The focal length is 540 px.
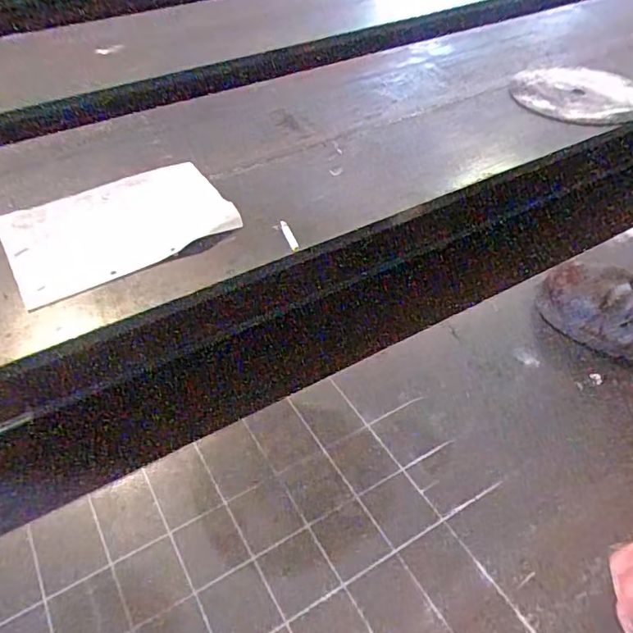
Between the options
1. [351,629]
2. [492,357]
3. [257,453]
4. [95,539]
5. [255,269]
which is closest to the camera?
[351,629]

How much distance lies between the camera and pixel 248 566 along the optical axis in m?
0.428

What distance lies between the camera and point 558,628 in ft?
1.293

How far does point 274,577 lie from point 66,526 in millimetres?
181

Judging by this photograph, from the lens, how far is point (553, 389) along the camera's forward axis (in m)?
0.549

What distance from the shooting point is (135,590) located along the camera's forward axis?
414 mm

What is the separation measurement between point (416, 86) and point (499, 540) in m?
0.888

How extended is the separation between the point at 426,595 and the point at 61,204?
65.7 cm

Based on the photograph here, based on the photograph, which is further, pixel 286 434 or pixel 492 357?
pixel 492 357

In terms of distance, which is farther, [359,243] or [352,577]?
[359,243]

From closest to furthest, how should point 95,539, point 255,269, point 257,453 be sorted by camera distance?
point 95,539 < point 257,453 < point 255,269

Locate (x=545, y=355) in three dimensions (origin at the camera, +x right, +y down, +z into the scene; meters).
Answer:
(0.244, 0.041, 0.579)

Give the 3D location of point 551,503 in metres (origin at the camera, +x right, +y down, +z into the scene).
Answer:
(0.200, 0.159, 0.463)

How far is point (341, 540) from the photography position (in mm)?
443

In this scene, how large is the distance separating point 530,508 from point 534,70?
3.258 feet

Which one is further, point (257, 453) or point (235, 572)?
point (257, 453)

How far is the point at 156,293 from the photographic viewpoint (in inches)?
25.46

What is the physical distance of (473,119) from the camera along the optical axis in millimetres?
976

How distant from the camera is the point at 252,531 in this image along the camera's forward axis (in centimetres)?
44.8

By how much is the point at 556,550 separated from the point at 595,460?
102mm

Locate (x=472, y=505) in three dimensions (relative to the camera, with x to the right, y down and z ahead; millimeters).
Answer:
(133, 160, 461)

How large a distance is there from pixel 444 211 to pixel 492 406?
0.354 metres

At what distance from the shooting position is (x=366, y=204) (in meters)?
0.879
